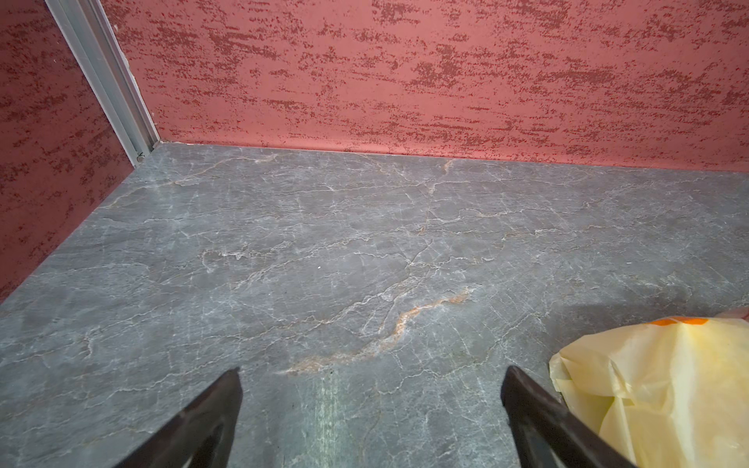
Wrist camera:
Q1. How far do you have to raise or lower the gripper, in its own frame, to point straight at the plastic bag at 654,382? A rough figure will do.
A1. 5 centimeters down

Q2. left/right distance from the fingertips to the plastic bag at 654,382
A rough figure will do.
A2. 16 centimeters to the right

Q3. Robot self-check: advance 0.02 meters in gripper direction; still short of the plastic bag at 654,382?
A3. yes

